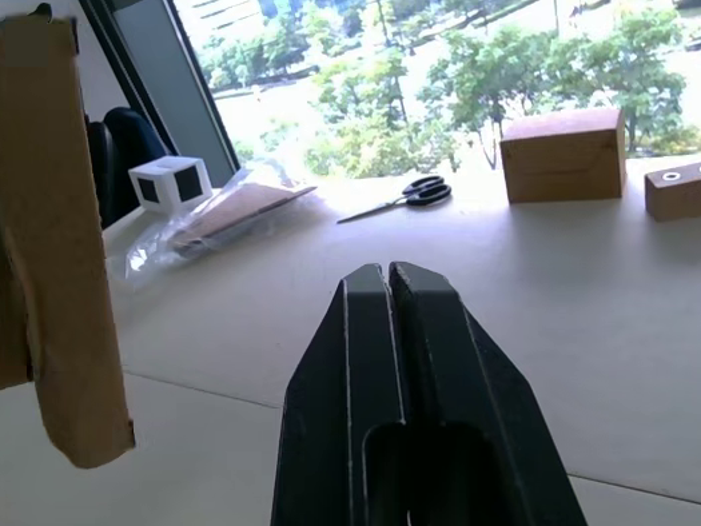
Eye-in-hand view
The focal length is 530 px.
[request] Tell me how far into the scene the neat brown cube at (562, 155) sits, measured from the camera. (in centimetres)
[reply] 44.1 cm
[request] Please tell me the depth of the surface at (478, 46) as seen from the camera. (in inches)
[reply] 44.8 in
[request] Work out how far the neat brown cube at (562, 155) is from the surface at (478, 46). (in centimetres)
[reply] 80.3 cm
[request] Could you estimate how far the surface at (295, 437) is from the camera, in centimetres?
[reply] 6.1 cm
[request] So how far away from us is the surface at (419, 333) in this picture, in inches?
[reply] 2.7 in
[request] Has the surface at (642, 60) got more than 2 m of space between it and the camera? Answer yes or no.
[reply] No
